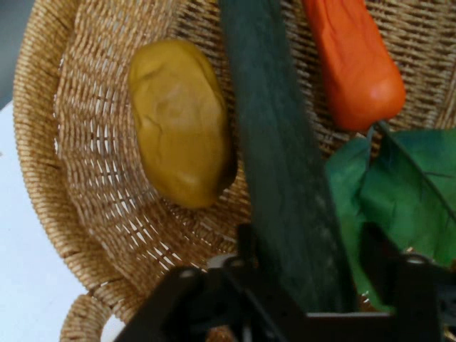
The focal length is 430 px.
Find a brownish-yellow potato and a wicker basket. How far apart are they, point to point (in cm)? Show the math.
Brownish-yellow potato: pixel (182, 121), depth ~ 22.2 cm
Wicker basket: pixel (43, 143), depth ~ 23.5 cm
Difference in the image plane ~ 7.8 cm
Depth difference = 23.5 - 22.2 = 1.3 cm
Straight-line distance = sqrt(difference in the image plane**2 + depth difference**2) = sqrt(7.8**2 + 1.3**2) = 7.9 cm
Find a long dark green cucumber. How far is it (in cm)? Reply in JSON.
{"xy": [278, 164], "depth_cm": 16.7}
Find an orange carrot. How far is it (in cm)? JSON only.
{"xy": [353, 63], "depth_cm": 22.9}
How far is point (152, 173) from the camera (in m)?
0.23
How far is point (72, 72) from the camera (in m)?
0.25
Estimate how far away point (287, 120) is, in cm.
17.2
